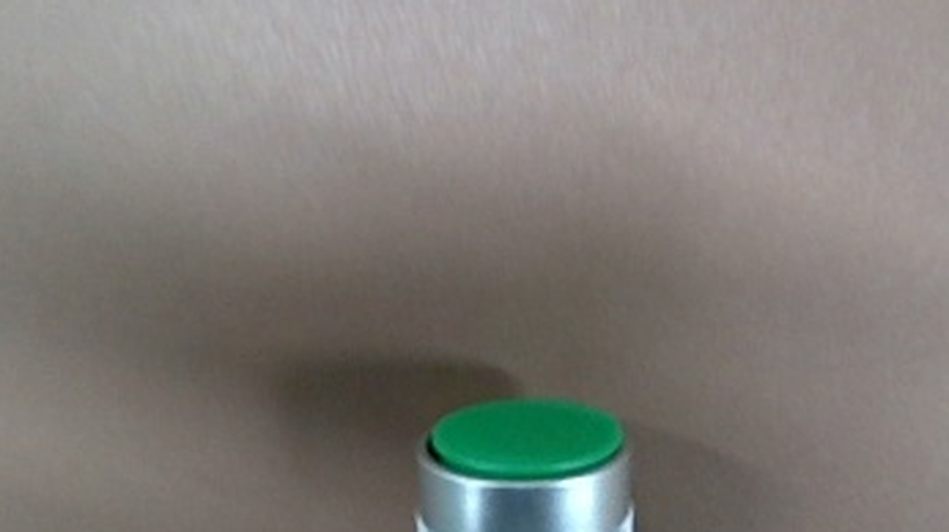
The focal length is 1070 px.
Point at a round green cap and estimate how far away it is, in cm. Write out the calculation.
Position in the image: (497, 440)
Endpoints: (431, 438), (623, 438)
Span in pixels = 623 - 431 = 192 px
Actual span ≈ 2.3 cm
Distance from the camera = focal length · actual span / span in pixels = 1070 · 2.3 / 192 = 12.8 cm
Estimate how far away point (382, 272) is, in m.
0.14
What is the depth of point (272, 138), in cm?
13.6
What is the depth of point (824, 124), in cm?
14.5
